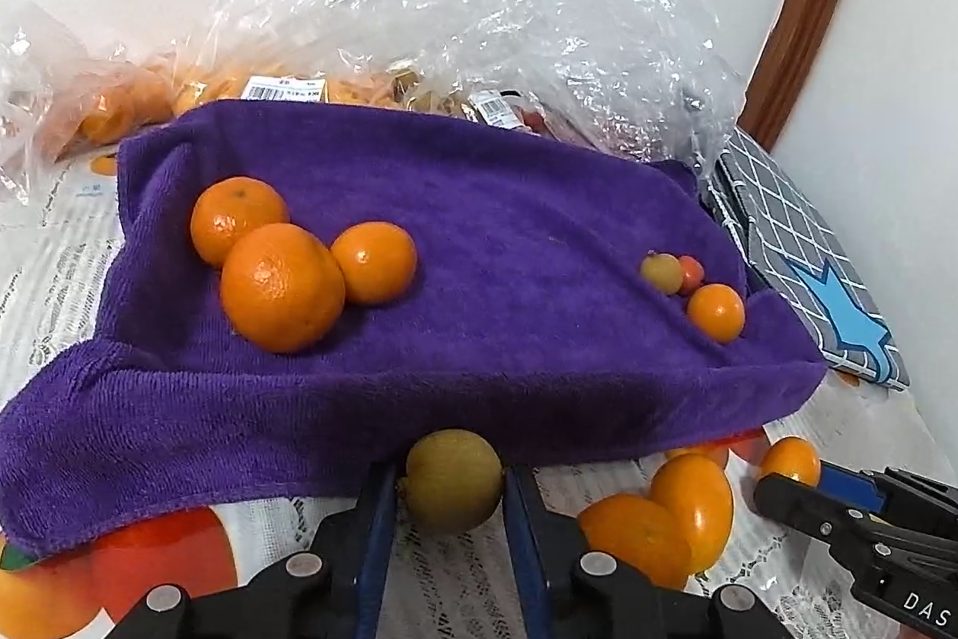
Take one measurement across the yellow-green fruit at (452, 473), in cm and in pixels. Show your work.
Physical size: about 2.7 cm
Endpoints: (452, 429), (452, 533)
Size in the image = 533 - 429 = 104 px
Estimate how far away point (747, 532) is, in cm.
15.7
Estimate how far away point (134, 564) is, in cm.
9.5
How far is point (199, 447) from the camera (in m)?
0.102
